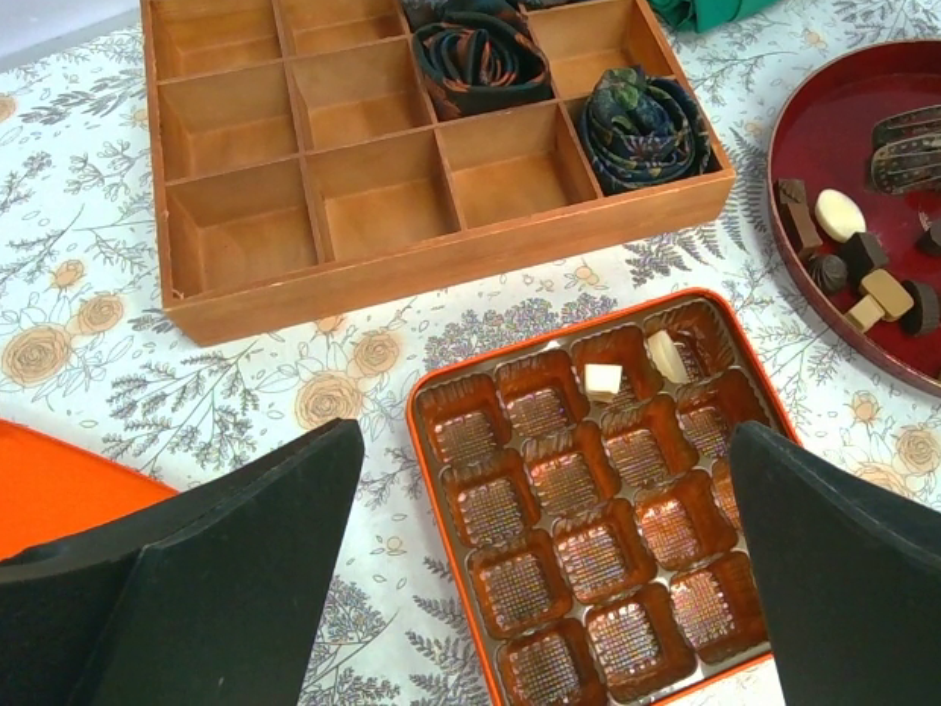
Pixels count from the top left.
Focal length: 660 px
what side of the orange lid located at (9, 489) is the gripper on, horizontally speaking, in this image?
right
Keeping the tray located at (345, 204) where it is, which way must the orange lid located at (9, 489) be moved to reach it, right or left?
right
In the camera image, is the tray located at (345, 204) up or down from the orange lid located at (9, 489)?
up
